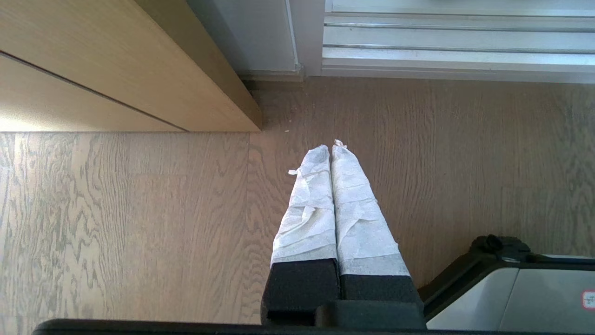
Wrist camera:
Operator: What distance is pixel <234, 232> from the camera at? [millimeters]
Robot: 632 millimeters.
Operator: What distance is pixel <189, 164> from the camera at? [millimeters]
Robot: 640 millimeters.
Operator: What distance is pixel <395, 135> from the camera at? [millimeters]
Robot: 630 millimeters.
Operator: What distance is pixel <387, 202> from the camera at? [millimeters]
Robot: 626 millimeters.
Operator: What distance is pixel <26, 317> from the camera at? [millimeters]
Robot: 645 millimeters.
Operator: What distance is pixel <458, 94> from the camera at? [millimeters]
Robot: 629 millimeters.
